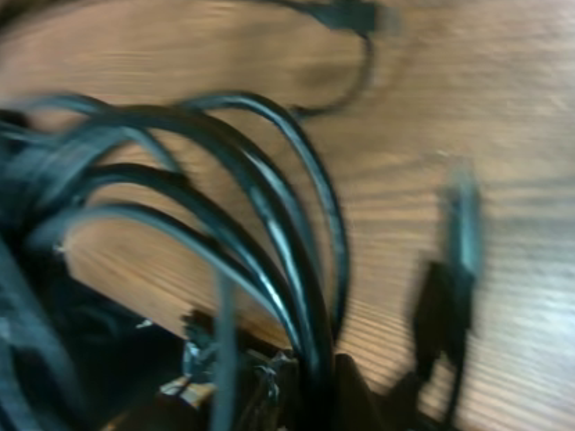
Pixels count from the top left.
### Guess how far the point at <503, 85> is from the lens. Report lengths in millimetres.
~222 millimetres

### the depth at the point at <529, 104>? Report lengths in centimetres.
~21.5 centimetres

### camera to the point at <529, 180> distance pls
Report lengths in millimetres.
~227 millimetres

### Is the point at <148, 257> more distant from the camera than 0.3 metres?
Yes

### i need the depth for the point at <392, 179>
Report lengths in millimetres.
~289 millimetres

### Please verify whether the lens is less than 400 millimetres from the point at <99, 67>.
No

